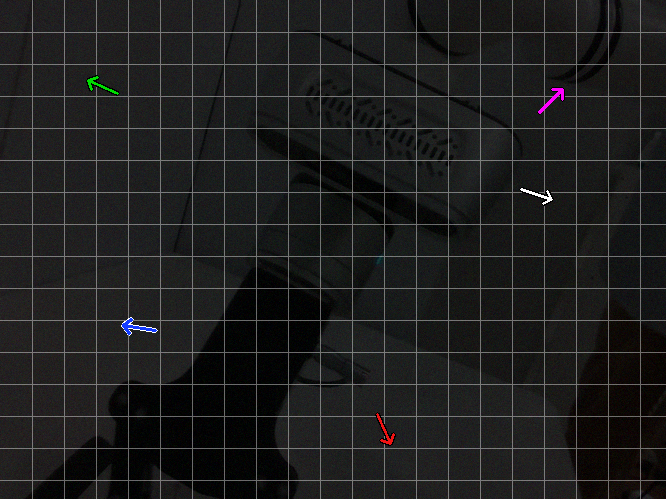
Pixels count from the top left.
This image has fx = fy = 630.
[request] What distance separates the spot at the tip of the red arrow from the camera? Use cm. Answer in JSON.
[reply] {"result_cm": 58.2}
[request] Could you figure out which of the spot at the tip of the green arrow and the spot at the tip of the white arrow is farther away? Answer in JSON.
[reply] {"result": "spot at the tip of the white arrow"}
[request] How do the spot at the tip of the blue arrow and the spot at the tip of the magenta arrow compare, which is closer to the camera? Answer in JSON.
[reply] {"result": "spot at the tip of the blue arrow"}
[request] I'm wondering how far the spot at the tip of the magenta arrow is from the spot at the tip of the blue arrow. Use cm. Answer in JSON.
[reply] {"result_cm": 140.5}
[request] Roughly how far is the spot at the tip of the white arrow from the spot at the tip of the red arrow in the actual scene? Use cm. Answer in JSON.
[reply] {"result_cm": 130.7}
